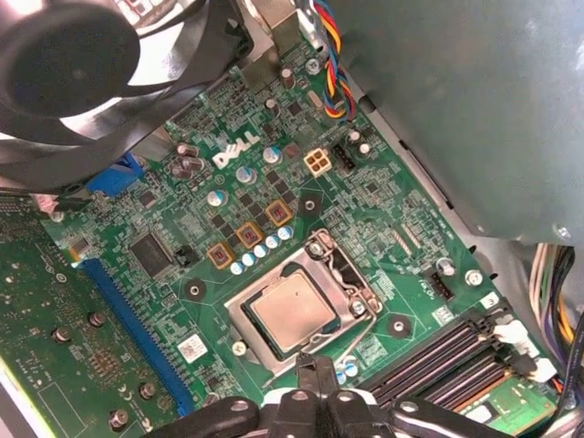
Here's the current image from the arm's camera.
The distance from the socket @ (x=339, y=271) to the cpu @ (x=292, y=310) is three centimetres.
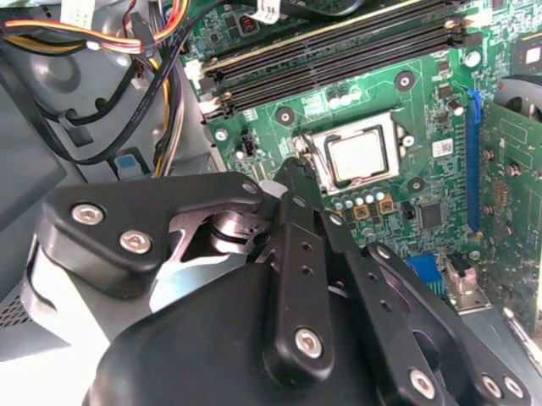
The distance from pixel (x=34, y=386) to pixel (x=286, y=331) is twelve centimetres.
